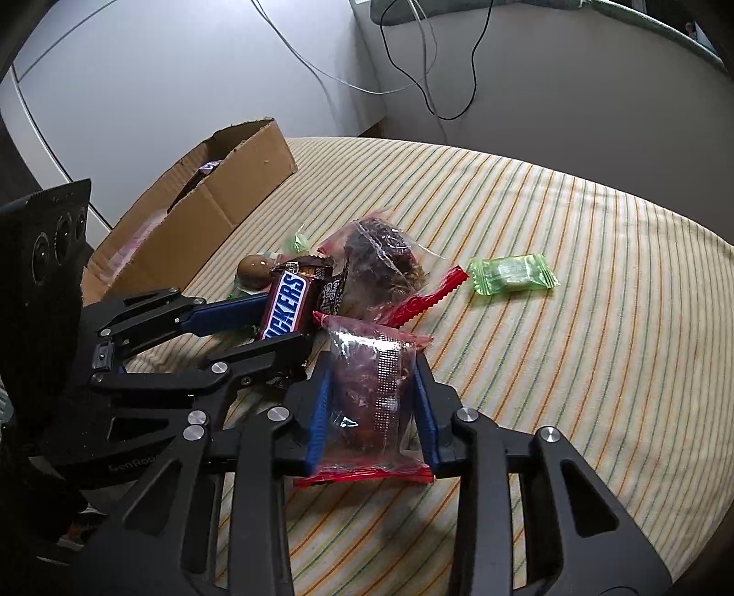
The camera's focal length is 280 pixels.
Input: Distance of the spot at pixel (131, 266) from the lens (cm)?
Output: 16.1 cm
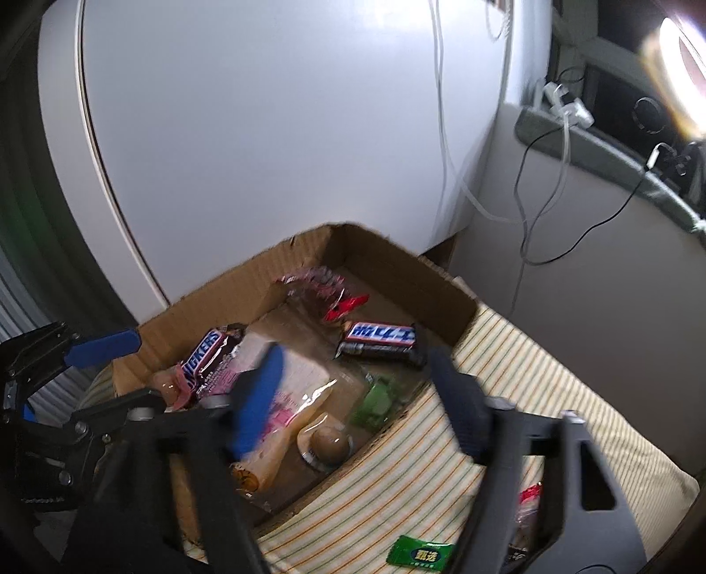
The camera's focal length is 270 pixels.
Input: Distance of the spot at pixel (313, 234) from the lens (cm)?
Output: 26.5 cm
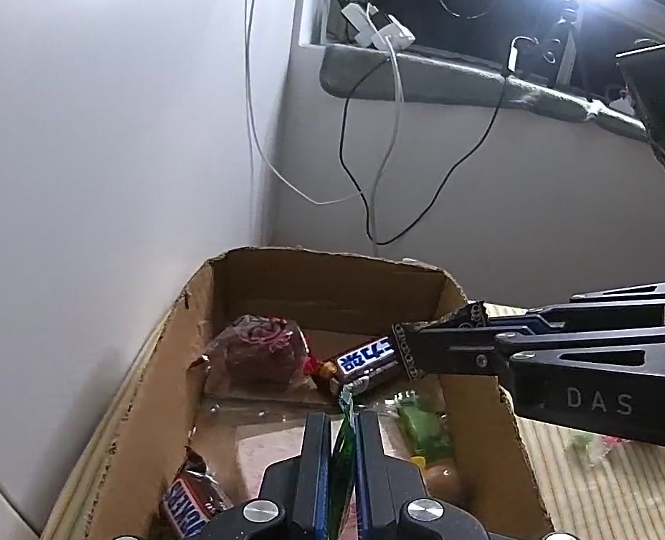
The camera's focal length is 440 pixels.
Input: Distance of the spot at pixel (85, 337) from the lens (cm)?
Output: 22.7 cm
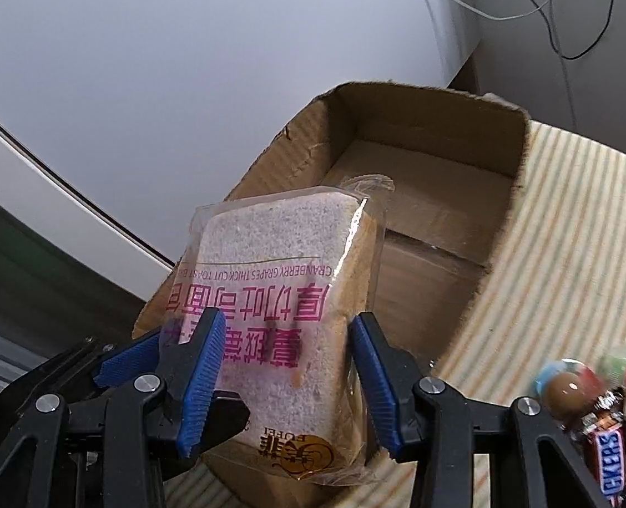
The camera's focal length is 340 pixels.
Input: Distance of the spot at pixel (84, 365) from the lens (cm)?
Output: 13.3 cm
